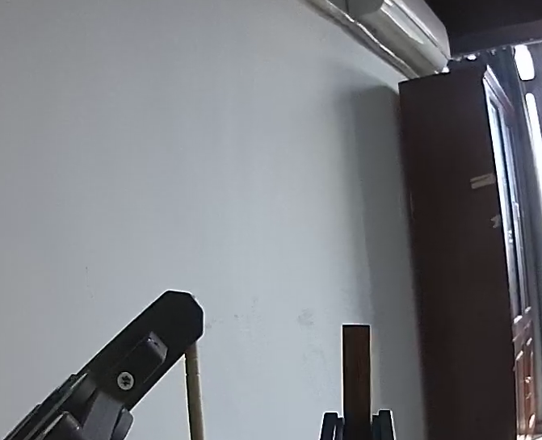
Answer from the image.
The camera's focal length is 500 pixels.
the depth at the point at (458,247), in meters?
2.09 m
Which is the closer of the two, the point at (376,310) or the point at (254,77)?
The point at (254,77)
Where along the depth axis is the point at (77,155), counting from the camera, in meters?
0.95 m
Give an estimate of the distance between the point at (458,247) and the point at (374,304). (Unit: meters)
0.53 m
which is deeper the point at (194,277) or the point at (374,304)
The point at (374,304)
